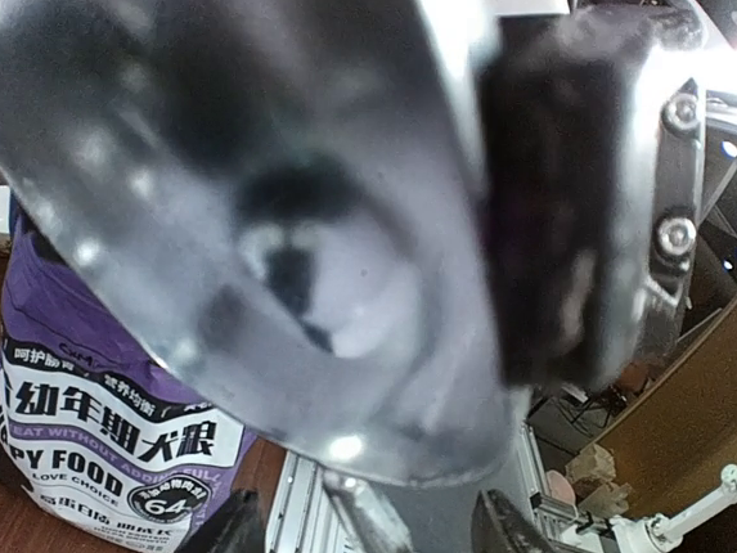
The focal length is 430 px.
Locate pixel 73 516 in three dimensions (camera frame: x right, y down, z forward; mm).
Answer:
(-229, 184, 246)

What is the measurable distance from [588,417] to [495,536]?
4.00 m

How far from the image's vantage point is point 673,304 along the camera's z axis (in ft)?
0.21

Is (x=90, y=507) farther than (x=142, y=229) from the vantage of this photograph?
Yes

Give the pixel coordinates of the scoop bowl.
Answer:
[264, 198]

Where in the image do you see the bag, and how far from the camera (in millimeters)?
(97,418), 211 millimeters

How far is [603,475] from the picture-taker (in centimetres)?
228.7

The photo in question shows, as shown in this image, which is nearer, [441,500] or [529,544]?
[529,544]

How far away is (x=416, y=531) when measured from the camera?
0.54m

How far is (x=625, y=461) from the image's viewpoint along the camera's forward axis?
236.1cm

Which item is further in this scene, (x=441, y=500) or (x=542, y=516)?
(x=542, y=516)

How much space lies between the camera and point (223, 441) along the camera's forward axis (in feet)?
0.83

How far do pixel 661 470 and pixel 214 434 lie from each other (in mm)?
2885

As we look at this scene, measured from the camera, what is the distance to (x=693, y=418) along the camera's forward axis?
2.07 meters

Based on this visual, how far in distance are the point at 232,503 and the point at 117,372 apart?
0.16 meters

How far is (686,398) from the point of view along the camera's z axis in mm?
2182

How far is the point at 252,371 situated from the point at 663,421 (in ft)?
10.09

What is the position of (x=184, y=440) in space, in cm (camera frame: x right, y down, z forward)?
(-11.2, 9.9, 23.4)

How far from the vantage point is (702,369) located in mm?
2157
